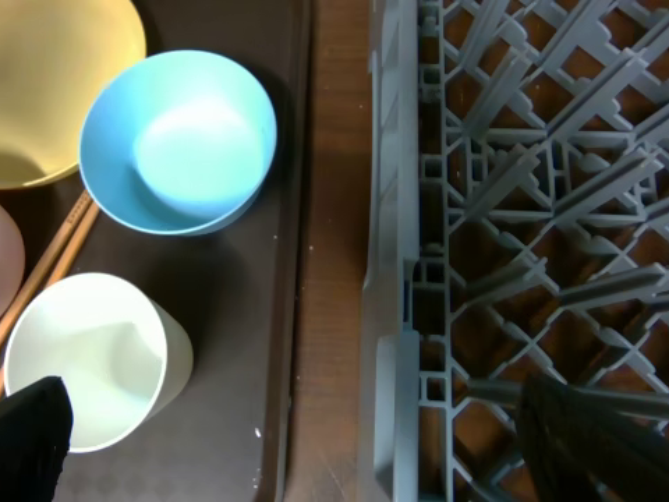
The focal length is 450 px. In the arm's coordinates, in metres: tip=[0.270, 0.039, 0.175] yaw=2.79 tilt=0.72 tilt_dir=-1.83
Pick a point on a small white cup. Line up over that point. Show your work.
Small white cup: pixel (95, 336)
Going straight down, the gripper lands at: (308, 394)
Error right in the image ≈ -0.120 m
Error up in the image ≈ 0.031 m
Image right, in the arm's axes = (cos(yaw), sin(yaw)) = (cos(2.79), sin(2.79)) = (-0.939, 0.344)
Image up, in the arm's axes = (-sin(yaw), cos(yaw)) = (-0.344, -0.939)
Move = error right × image right + error up × image up = -0.120 × (-0.939, 0.344) + 0.031 × (-0.344, -0.939) = (0.102, -0.070) m
New position = tip + move = (0.270, 0.039) + (0.102, -0.070) = (0.372, -0.031) m
Length of the move = √(0.102² + (-0.070)²) = 0.124 m
Already lined up (within 0.02 m)? 0.124 ≥ 0.02, so no
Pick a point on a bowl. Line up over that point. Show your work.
Bowl: pixel (179, 133)
Going straight down, the gripper lands at: (308, 394)
Error right in the image ≈ -0.087 m
Error up in the image ≈ 0.170 m
Image right, in the arm's axes = (cos(yaw), sin(yaw)) = (cos(2.79), sin(2.79)) = (-0.939, 0.344)
Image up, in the arm's axes = (-sin(yaw), cos(yaw)) = (-0.344, -0.939)
Move = error right × image right + error up × image up = -0.087 × (-0.939, 0.344) + 0.170 × (-0.344, -0.939) = (0.023, -0.190) m
New position = tip + move = (0.270, 0.039) + (0.023, -0.190) = (0.293, -0.151) m
Length of the move = √(0.023² + (-0.190)²) = 0.191 m
Already lined up (within 0.02 m)? 0.191 ≥ 0.02, so no
